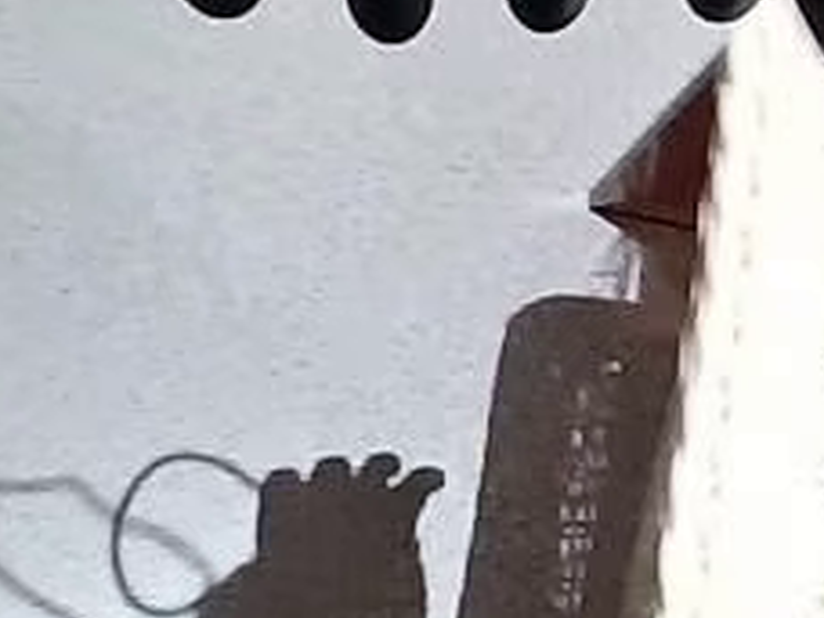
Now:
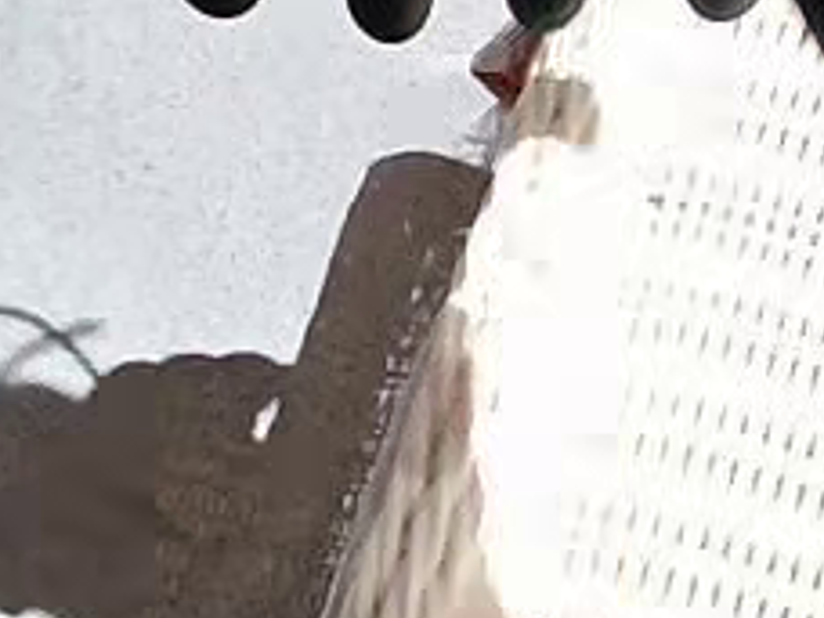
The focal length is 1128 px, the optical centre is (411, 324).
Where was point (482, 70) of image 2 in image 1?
[600, 205]
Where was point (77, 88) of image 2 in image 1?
[222, 302]
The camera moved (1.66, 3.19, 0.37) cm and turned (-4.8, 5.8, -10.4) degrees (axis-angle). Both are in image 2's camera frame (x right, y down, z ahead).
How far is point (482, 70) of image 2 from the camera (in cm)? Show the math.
Same point in image 1: (600, 205)
Lens distortion: small
Without the rotation = (600, 205) rotated by (4.8, -5.8, 10.4) degrees = (513, 137)
Parallax in y = 137 − 70 = 67 px
Pixels from centre = 137 − 324 = -187 px
Depth = (focal length × move down − pixels from centre × move ahead) / parallax = (1128 × 3.19 − (-187) × 0.37) / 67 = (3598.32 − (-69.19)) / 67 = 3667.51 / 67 = 54.7 cm
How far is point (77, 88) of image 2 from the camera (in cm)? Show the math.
Same point in image 1: (222, 302)
Lens distortion: small
Without the rotation = (222, 302) rotated by (4.8, -5.8, 10.4) degrees = (117, 161)
Parallax in y = 161 − 88 = 73 px
Pixels from centre = 161 − 324 = -163 px
Depth = (focal length × move down − pixels from centre × move ahead) / parallax = (1128 × 3.19 − (-163) × 0.37) / 73 = (3598.32 − (-60.31)) / 73 = 3658.63 / 73 = 50.1 cm
